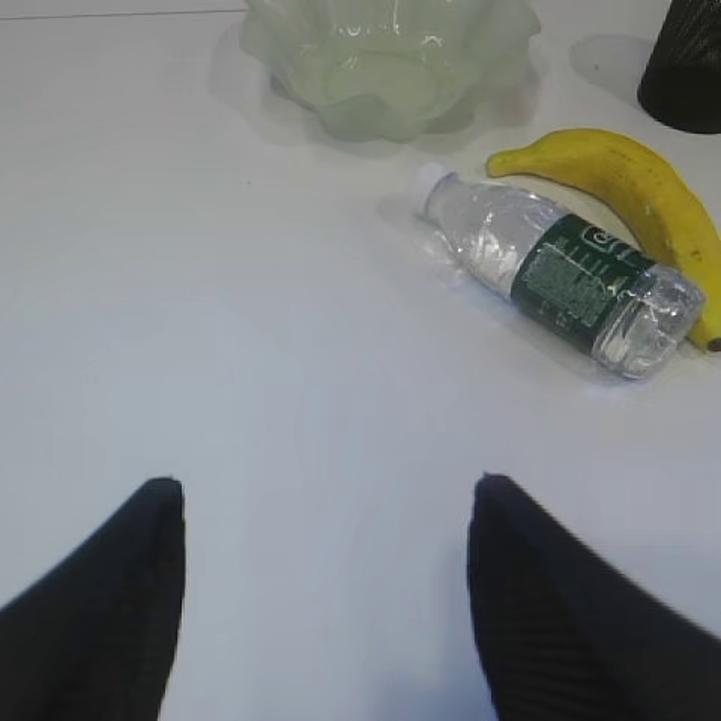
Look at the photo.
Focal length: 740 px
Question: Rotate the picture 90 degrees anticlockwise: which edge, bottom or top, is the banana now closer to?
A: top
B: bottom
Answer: A

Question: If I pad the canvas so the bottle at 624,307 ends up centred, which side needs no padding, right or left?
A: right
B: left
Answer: B

